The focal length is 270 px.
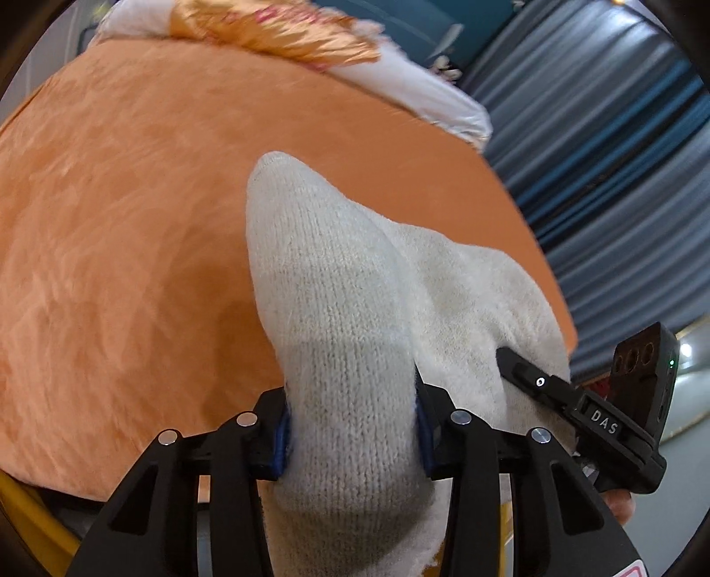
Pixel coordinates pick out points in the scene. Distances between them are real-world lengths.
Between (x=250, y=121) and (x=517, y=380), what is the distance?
0.531 meters

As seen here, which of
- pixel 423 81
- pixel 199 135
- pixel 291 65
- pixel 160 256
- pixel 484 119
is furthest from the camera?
pixel 484 119

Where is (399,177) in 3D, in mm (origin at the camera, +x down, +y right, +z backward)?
(-252, 92, -543)

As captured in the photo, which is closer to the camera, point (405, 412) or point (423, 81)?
point (405, 412)

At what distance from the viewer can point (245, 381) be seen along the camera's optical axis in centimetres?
22.4

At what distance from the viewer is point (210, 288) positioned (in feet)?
0.803

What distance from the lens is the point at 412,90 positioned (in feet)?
2.599

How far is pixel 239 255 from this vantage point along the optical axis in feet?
0.914

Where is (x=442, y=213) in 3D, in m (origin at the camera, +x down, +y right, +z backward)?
(-0.182, 0.189, -0.565)

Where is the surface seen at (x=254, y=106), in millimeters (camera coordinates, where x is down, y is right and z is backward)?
(-375, -202, -421)

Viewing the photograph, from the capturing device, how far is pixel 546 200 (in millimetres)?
1242

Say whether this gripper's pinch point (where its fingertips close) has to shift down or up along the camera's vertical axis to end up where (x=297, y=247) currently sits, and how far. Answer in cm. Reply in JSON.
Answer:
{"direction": "up", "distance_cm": 5.5}

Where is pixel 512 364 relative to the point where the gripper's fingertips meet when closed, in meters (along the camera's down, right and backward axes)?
(0.016, 0.116, -0.044)

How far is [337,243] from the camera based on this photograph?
11.2cm

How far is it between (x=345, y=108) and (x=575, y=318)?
158.5 cm

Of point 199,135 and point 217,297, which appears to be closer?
point 217,297

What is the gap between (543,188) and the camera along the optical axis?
49.04 inches

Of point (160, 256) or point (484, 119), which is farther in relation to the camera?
point (484, 119)

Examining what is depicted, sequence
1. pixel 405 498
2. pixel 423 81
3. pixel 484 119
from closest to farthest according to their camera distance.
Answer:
pixel 405 498 < pixel 423 81 < pixel 484 119

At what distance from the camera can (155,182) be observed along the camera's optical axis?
0.253 meters

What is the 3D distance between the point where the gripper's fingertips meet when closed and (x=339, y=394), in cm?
4.6

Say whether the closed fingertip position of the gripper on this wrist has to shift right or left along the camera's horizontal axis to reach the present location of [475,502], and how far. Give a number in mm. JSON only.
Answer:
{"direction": "right", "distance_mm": 28}

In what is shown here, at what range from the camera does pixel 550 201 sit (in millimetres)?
1222

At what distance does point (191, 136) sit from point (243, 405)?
1.277 feet

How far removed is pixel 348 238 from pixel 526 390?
0.525ft

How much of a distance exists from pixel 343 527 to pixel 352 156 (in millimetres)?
548

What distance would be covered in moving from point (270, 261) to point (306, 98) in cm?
63.0
